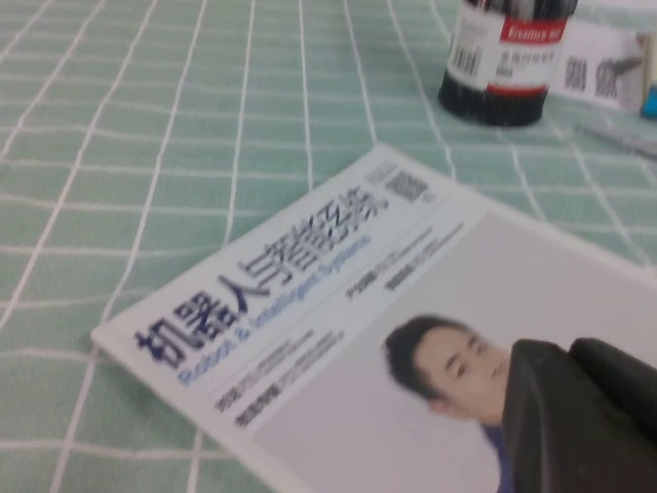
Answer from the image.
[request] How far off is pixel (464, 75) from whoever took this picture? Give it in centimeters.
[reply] Approximately 47.4cm.
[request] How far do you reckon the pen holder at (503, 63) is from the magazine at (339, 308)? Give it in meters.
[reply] Approximately 0.259m.
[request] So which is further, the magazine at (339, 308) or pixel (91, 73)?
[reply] Pixel (91, 73).
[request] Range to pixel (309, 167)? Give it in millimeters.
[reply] Approximately 414mm.
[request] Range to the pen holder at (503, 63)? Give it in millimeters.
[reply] Approximately 453mm.
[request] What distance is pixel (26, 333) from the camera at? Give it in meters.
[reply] Approximately 0.281m.
